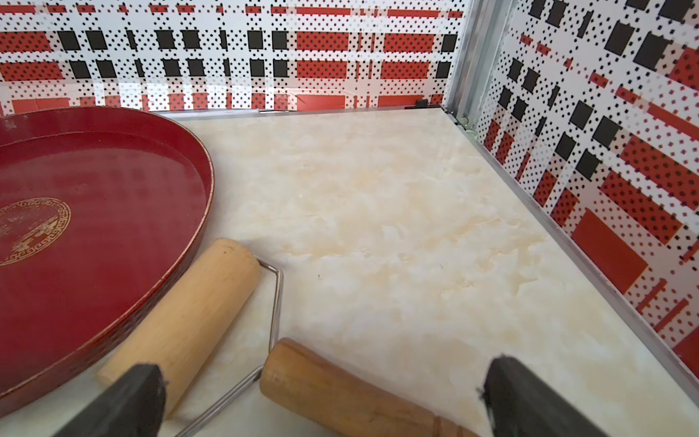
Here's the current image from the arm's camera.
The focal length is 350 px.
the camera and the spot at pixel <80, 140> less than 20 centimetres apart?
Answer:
Nope
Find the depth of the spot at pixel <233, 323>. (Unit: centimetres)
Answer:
~23.0 centimetres
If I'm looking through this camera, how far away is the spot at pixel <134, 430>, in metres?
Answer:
~0.090 metres
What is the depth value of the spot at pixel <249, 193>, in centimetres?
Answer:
~32.0 centimetres
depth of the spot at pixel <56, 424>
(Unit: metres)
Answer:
~0.181 metres
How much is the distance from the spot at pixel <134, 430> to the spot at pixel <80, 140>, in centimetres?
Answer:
~36.8 centimetres
